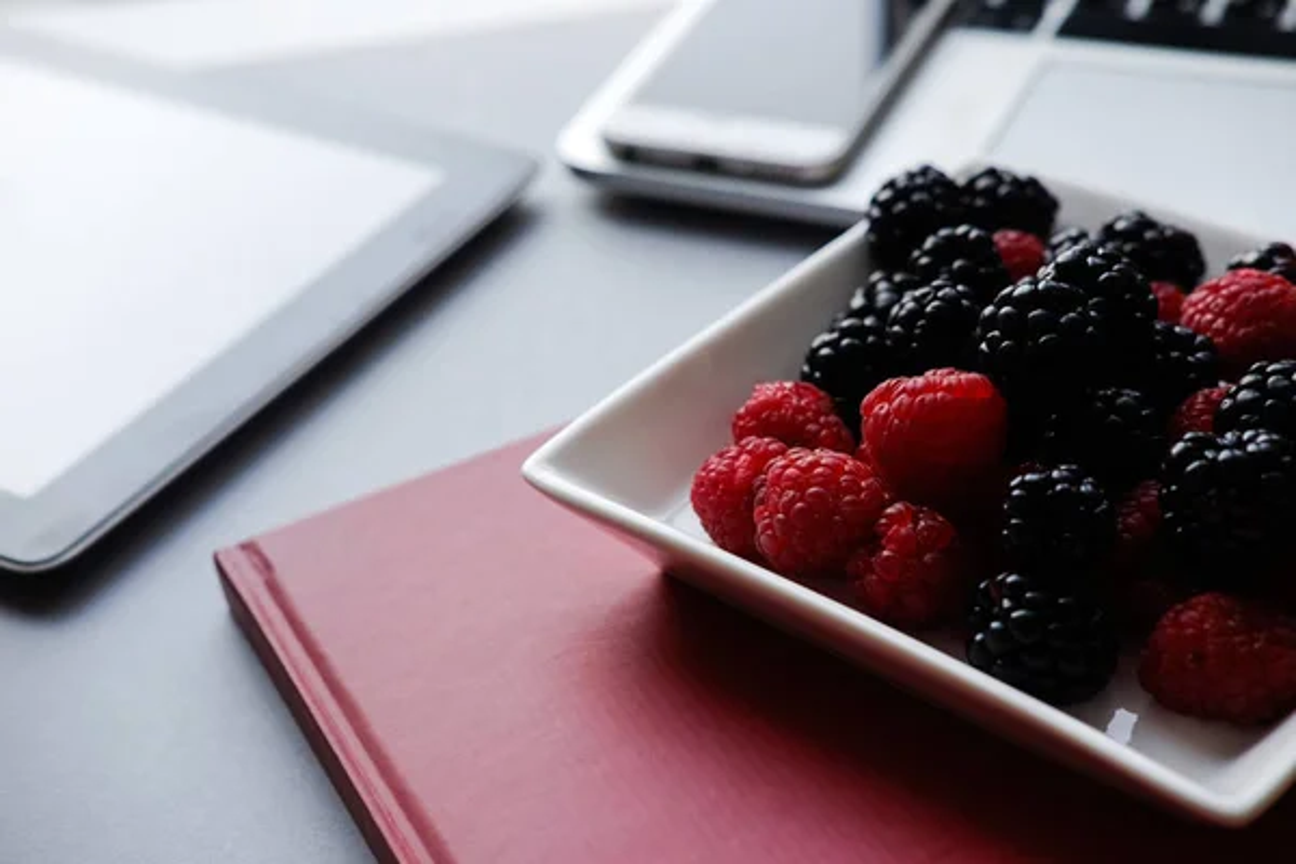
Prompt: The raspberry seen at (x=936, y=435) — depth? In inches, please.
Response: 13.9 inches

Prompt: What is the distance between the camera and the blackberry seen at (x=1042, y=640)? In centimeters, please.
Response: 33.4 centimeters

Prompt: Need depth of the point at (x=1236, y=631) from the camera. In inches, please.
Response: 13.1 inches

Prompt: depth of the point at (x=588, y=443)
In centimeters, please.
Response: 38.1 centimeters

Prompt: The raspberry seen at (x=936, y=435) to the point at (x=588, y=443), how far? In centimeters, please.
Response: 6.0 centimeters

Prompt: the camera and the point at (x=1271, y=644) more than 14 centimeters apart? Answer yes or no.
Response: yes

